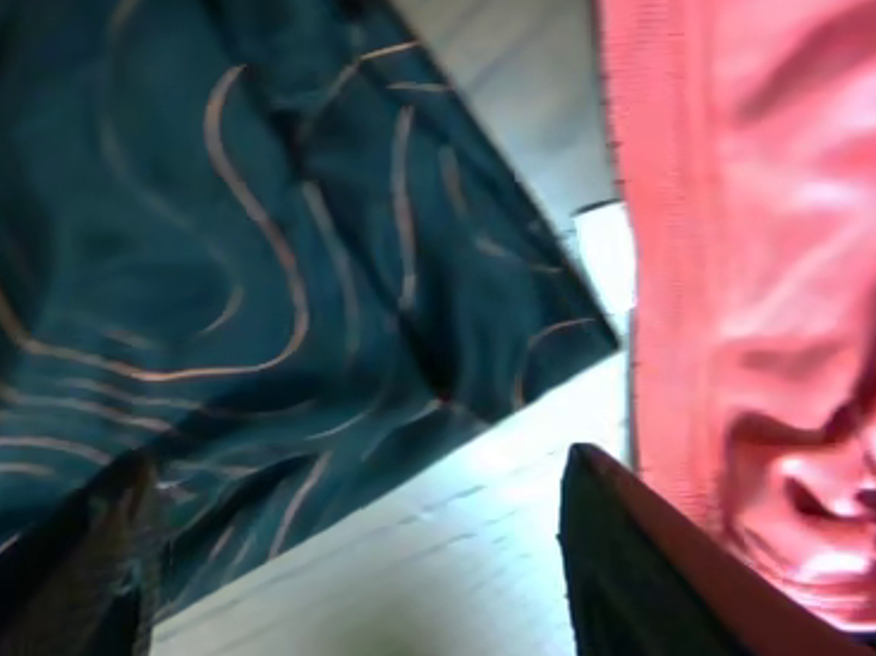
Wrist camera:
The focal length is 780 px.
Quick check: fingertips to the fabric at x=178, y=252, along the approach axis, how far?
0.096m more.
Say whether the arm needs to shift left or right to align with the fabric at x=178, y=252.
Confirmed: left.
